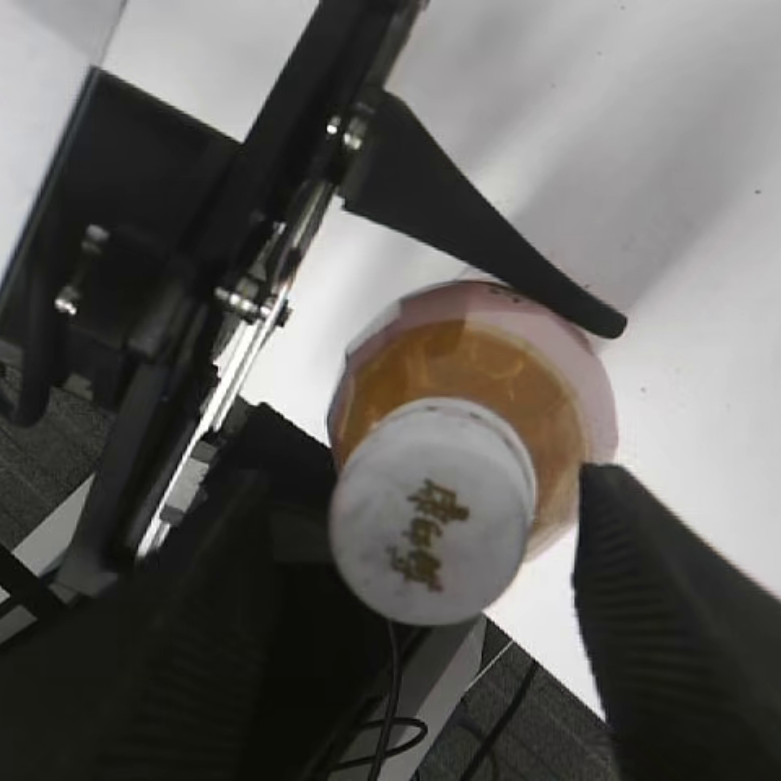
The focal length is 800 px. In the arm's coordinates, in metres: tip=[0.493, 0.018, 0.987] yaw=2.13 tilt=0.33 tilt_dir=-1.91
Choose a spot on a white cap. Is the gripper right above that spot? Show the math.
White cap: pixel (435, 495)
Going straight down, the gripper lands at: (425, 527)
Offset right in the picture ≈ 0.002 m
Offset up in the picture ≈ 0.007 m
Picture right, in the arm's axes = (cos(yaw), sin(yaw)) = (cos(2.13), sin(2.13)) = (-0.531, 0.848)
Picture up, in the arm's axes = (-sin(yaw), cos(yaw)) = (-0.848, -0.531)
Move = offset right · picture right + offset up · picture up = 0.002 · (-0.531, 0.848) + 0.007 · (-0.848, -0.531) = (-0.007, -0.002) m
Target = tip + move = (0.493, 0.018) + (-0.007, -0.002) = (0.486, 0.016) m
Length of the move = √((-0.007)² + (-0.002)²) = 0.007 m
Lined up (within 0.02 m)? 0.007 < 0.02, so yes
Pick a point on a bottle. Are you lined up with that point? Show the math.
Bottle: pixel (471, 410)
Going straight down, the gripper lands at: (425, 527)
Offset right in the picture ≈ 0.006 m
Offset up in the picture ≈ 0.017 m
Picture right, in the arm's axes = (cos(yaw), sin(yaw)) = (cos(2.13), sin(2.13)) = (-0.531, 0.848)
Picture up, in the arm's axes = (-sin(yaw), cos(yaw)) = (-0.848, -0.531)
Move = offset right · picture right + offset up · picture up = 0.006 · (-0.531, 0.848) + 0.017 · (-0.848, -0.531) = (-0.018, -0.004) m
Target = tip + move = (0.493, 0.018) + (-0.018, -0.004) = (0.475, 0.014) m
Length of the move = √((-0.018)² + (-0.004)²) = 0.018 m
Lined up (within 0.02 m)? 0.018 < 0.02, so yes
